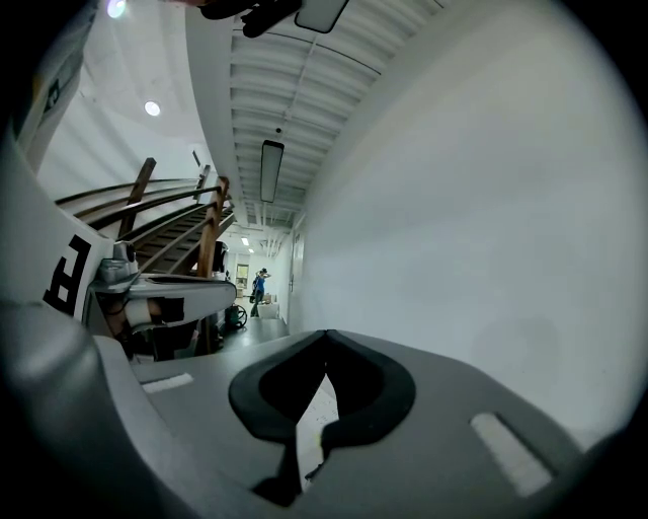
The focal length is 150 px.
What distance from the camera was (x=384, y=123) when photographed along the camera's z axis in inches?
26.56

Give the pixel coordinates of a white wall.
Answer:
[475,202]

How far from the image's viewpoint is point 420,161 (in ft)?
1.570

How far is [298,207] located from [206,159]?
3.634 metres

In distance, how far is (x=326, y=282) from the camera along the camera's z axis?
1.278m

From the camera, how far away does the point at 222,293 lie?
0.133 meters

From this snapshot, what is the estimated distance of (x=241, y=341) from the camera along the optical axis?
7.677 feet

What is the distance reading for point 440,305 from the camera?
0.383 m

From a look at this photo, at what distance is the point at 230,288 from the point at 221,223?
304.6 centimetres

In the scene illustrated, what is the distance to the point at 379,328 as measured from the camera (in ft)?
2.056

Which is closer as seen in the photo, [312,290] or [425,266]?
[425,266]

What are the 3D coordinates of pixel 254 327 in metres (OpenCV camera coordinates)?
(-1.637, 1.686, 3.183)

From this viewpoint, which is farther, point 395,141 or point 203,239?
point 203,239

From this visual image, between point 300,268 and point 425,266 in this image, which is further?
point 300,268

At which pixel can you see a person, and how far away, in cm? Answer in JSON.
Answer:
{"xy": [259, 284], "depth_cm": 511.9}

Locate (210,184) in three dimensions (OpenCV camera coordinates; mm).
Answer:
(-3417, -2118, 3666)

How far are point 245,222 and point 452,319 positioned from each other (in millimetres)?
4380

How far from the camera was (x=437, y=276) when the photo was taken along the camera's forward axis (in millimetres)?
408

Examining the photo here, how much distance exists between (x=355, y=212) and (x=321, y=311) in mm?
912
